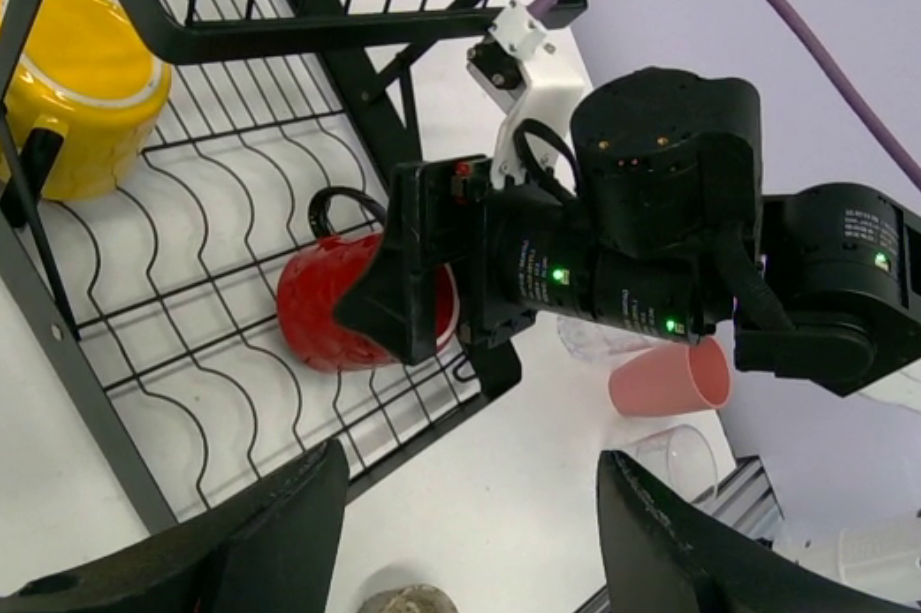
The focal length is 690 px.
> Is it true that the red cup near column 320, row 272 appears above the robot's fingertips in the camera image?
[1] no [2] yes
2
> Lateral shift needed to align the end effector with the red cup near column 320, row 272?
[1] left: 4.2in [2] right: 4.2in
1
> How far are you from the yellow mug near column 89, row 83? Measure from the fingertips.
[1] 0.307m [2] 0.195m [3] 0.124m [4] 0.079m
1
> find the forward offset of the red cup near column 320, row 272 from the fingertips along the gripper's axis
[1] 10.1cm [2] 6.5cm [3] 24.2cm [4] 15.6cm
3
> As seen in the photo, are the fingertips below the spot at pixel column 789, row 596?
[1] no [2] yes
1
